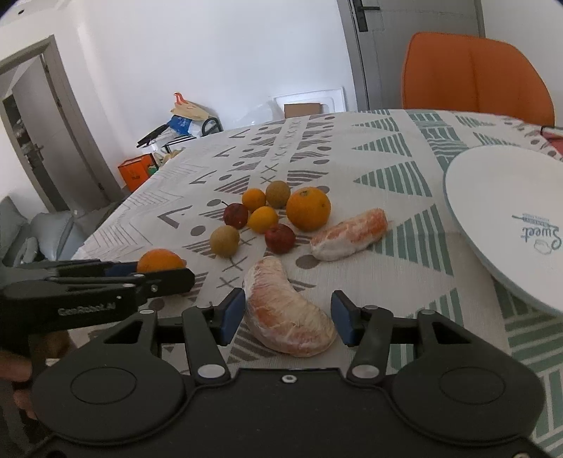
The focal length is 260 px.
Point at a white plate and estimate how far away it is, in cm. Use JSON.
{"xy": [503, 193], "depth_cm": 18.7}
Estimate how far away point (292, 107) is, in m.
1.577
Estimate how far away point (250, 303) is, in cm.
13.6
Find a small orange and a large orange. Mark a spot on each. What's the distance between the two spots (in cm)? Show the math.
Small orange: pixel (264, 217), depth ~ 23.2 cm
Large orange: pixel (308, 207), depth ~ 21.3 cm
Gap across the image ~ 3.8 cm
Depth gap = 23.2 - 21.3 = 1.9 cm
Straight-line distance = sqrt(gap across the image**2 + depth gap**2) = sqrt(3.8**2 + 1.9**2) = 4.2 cm
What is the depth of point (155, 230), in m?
0.289
